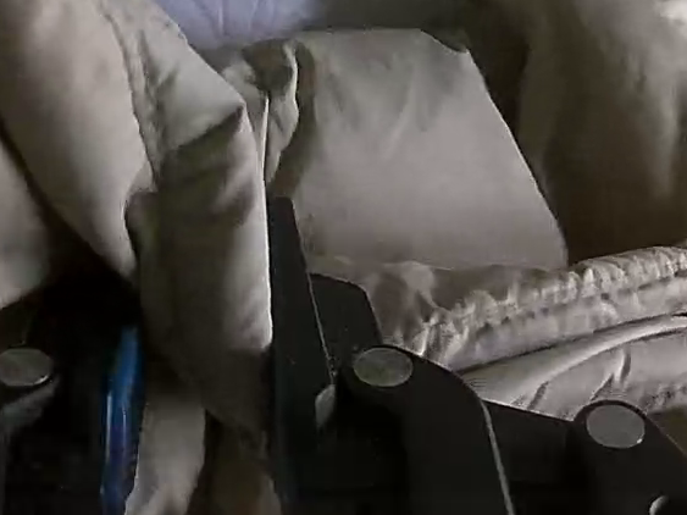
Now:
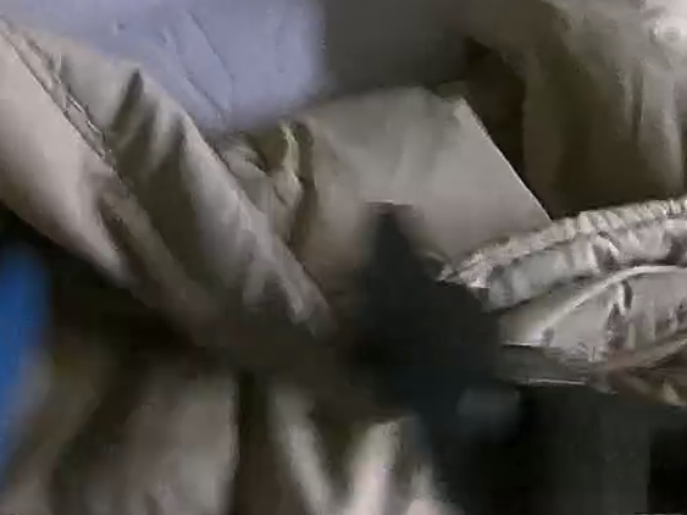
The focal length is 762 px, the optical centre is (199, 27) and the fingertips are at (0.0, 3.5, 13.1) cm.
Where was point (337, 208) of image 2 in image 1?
[338, 145]
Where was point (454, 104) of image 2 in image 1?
[459, 54]
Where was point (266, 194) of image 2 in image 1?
[265, 118]
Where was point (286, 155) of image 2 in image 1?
[289, 81]
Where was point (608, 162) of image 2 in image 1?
[602, 136]
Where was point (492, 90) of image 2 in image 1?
[491, 46]
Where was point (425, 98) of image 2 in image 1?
[430, 43]
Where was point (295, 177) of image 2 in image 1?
[295, 103]
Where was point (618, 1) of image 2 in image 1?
out of view
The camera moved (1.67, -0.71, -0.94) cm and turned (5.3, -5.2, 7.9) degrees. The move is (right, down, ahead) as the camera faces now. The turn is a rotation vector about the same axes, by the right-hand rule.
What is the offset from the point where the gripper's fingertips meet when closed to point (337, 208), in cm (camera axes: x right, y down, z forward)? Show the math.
In image 1: (338, 145)
Lens distortion: small
With the camera's turn undone = (338, 145) rotated by (-5.3, 5.2, -7.9) degrees = (435, 196)
Shift in x = 435 - 337 = 98 px
Pixels from centre = 435 - 199 = 236 px
Depth = (focal length × move right - pixels from centre × move ahead) / shift = (762 × 1.67 - 236 × (-0.94)) / 98 = (1272.54 - (-221.84)) / 98 = 1494.38 / 98 = 15.2 cm
Right of the camera = (x - centre x) × depth / focal length = (337 - 199) × 15.2 / 762 = 2.8 cm
Down from the camera = (y - centre y) × depth / focal length = (208 - 27) × 15.2 / 762 = 3.6 cm
Offset = (right, down, depth) - fingertips = (2.8, 3.6, 15.2) - (0.0, 3.5, 13.1) = (2.8, 0.1, 2.1) cm
Between the fingers? no
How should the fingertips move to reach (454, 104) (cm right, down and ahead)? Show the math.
In image 1: (459, 54)
Lens distortion: small
With the camera's turn undone = (459, 54) rotated by (-5.3, 5.2, -7.9) degrees = (547, 85)
Shift in x = 547 - 454 = 93 px
Pixels from centre = 547 - 199 = 348 px
Depth = (focal length × move right - pixels from centre × move ahead) / shift = (762 × 1.67 - 348 × (-0.94)) / 93 = (1272.54 - (-327.12)) / 93 = 1599.66 / 93 = 17.2 cm
Right of the camera ≈ 6.0 cm
Down from the camera ≈ 1.8 cm
Offset = (right, down, depth) - fingertips = (6.0, 1.8, 17.2) - (0.0, 3.5, 13.1) = (6.0, -1.7, 4.1) cm
Between the fingers? no
